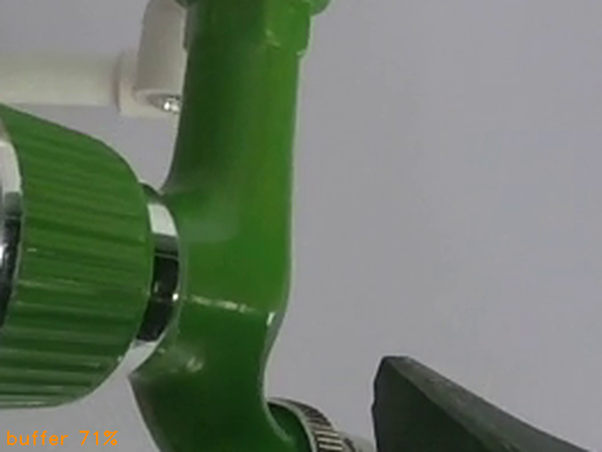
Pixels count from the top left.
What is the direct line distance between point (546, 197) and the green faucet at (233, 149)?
17.1 in

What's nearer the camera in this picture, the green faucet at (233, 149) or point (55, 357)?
point (55, 357)

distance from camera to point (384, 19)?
22.2 in

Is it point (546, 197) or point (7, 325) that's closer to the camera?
point (7, 325)

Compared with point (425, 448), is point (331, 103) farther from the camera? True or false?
true

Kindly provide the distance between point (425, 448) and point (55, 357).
2.1 in

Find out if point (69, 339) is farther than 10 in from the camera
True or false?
false

